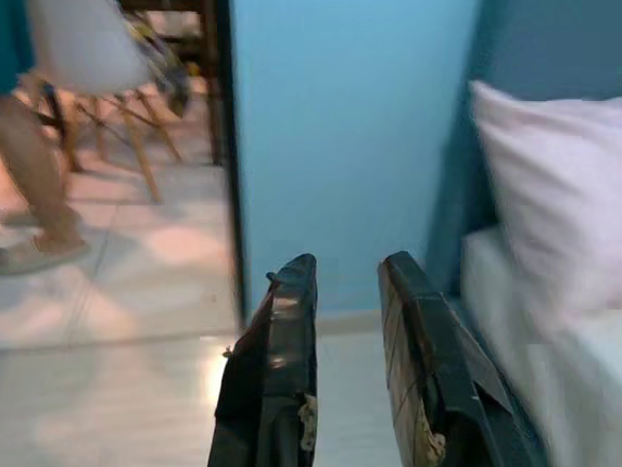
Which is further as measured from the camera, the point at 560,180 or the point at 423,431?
the point at 560,180

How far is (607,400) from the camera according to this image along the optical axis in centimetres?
52.3

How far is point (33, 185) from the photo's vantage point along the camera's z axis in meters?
1.184

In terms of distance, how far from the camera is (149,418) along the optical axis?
937 mm

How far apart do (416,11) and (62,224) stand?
1148 millimetres

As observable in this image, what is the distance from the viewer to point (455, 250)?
884 mm

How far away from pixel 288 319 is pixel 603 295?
0.607m

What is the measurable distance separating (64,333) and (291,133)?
0.803m

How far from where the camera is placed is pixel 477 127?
70.8cm

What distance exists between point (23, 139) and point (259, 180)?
690mm

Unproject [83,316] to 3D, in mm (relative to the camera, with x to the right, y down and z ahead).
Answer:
(-613, 223, 1177)

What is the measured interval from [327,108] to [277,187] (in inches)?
7.38

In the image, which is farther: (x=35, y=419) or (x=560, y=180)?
(x=35, y=419)

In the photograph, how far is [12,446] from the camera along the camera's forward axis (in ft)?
2.886

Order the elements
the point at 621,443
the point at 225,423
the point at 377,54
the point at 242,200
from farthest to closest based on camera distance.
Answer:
the point at 242,200
the point at 377,54
the point at 621,443
the point at 225,423

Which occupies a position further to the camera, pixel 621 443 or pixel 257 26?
pixel 257 26

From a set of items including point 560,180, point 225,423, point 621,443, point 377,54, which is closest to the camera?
point 225,423

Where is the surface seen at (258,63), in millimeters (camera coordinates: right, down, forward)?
(-89, -289, 736)

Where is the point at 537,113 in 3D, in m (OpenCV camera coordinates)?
(0.328, -0.174, 0.633)

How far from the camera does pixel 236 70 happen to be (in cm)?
74.1

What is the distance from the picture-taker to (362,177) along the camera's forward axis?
0.886 metres

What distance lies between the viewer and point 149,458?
86.9 centimetres

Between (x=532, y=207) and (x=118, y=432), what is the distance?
887 mm
